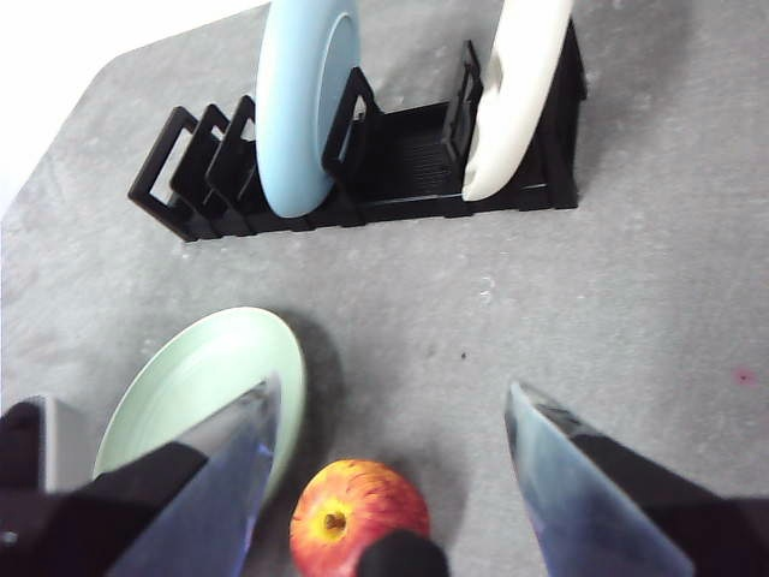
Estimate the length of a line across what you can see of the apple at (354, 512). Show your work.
Physical span ≈ 7.0 cm
Edges: (290, 547), (409, 483)
Span in pixels = √((409 − 290)² + (547 − 483)²) = 135 px
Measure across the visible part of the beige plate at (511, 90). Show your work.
Physical span ≈ 3.5 cm
Edges: (484, 90), (543, 107)
Span in pixels = √((543 − 484)² + (107 − 90)²) = 61 px
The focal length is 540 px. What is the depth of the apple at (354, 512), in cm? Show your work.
Depth = focal length × physical span ÷ span in pixels = 540 × 7.0 ÷ 135 = 28.0 cm
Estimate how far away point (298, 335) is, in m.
0.441
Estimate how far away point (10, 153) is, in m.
0.830
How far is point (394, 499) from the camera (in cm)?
28.1
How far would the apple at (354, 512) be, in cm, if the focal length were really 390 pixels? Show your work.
Depth = focal length × physical span ÷ span in pixels = 390 × 7.0 ÷ 135 = 20.2 cm
